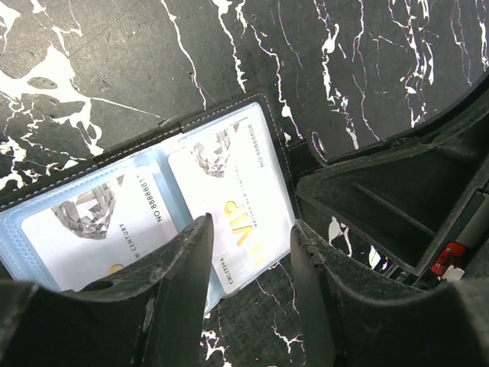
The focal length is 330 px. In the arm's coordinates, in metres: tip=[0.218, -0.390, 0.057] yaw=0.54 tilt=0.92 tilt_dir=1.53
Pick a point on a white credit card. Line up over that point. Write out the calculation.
White credit card: pixel (90, 235)
Where the gripper would land: (216, 213)
Offset right in the image ≈ -0.061 m
Offset up in the image ≈ -0.002 m
Image right, in the arm's axes = (cos(yaw), sin(yaw)) = (cos(0.54), sin(0.54)) = (0.858, 0.514)
Image up, in the arm's axes = (-sin(yaw), cos(yaw)) = (-0.514, 0.858)
Move = offset right × image right + offset up × image up = -0.061 × (0.858, 0.514) + (-0.002) × (-0.514, 0.858) = (-0.051, -0.033) m
Goal = tip + move = (0.218, -0.390) + (-0.051, -0.033) = (0.167, -0.423) m
Length of the move = √((-0.051)² + (-0.033)²) = 0.061 m
Lined up to begin with (within 0.02 m)? 0.061 ≥ 0.02, so no
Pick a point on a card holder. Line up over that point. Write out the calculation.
Card holder: pixel (205, 164)
Where the gripper would land: (216, 213)
Offset right in the image ≈ -0.007 m
Offset up in the image ≈ 0.026 m
Image right, in the arm's axes = (cos(yaw), sin(yaw)) = (cos(0.54), sin(0.54)) = (0.858, 0.514)
Image up, in the arm's axes = (-sin(yaw), cos(yaw)) = (-0.514, 0.858)
Move = offset right × image right + offset up × image up = -0.007 × (0.858, 0.514) + 0.026 × (-0.514, 0.858) = (-0.019, 0.019) m
Goal = tip + move = (0.218, -0.390) + (-0.019, 0.019) = (0.199, -0.371) m
Length of the move = √((-0.019)² + 0.019²) = 0.027 m
Lined up to begin with (within 0.02 m)? 0.027 ≥ 0.02, so no
